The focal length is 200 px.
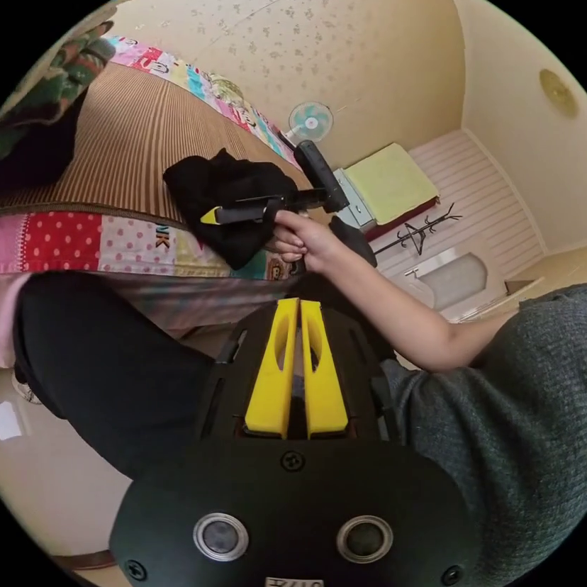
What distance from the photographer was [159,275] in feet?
0.914

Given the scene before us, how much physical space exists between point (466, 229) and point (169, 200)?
307.7 cm

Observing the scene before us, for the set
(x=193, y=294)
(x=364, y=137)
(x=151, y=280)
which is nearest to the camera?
(x=151, y=280)

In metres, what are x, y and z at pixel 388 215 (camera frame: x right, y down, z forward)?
(1.156, -0.973, 2.202)

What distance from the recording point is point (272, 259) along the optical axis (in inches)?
20.72

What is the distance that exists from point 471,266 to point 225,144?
9.515 feet

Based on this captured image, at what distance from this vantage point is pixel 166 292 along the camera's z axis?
333 mm

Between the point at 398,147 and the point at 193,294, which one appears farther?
the point at 398,147

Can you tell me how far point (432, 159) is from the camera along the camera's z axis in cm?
213.4

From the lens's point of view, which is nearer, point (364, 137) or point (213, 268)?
point (213, 268)

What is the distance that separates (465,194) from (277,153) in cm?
266.0

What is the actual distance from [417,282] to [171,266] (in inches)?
108.23

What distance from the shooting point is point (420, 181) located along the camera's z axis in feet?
6.557

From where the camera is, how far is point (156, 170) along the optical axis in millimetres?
290

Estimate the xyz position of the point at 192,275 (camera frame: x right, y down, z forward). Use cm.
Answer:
(-18.0, -3.4, 33.1)

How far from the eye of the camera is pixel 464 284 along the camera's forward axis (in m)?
2.012

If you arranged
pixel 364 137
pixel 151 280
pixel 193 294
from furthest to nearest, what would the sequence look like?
1. pixel 364 137
2. pixel 193 294
3. pixel 151 280

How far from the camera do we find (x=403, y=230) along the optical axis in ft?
7.588

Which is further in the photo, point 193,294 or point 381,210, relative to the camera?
point 381,210

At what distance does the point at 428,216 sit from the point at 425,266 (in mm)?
664

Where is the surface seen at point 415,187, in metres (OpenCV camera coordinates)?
(1.509, -1.362, 2.038)

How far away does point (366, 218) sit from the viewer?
7.229 ft

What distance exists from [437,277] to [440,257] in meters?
0.266
